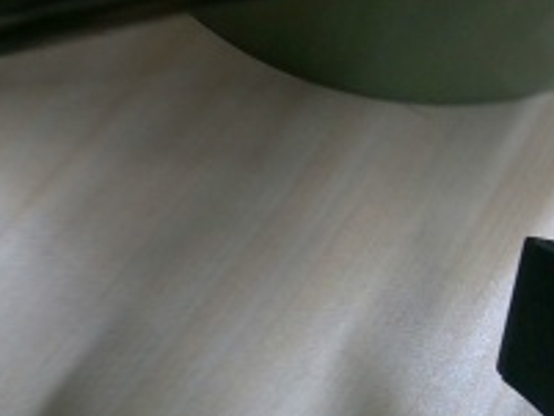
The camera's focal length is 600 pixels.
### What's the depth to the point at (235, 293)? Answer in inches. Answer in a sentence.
In camera coordinates, the point at (235, 293) has a depth of 5.1 in.

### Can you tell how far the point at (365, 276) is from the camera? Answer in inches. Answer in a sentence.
The camera is separated from the point at (365, 276) by 5.3 in.

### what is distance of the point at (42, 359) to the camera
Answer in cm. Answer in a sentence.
From the viewpoint of this photo, the point at (42, 359) is 11.6 cm away.

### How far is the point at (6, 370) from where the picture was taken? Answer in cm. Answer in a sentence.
The point at (6, 370) appears at a camera distance of 11.4 cm.

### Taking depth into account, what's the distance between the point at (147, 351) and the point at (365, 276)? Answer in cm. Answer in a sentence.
A straight line from the point at (147, 351) to the point at (365, 276) would be 4.9 cm long.

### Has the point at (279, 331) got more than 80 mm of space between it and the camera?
Yes.

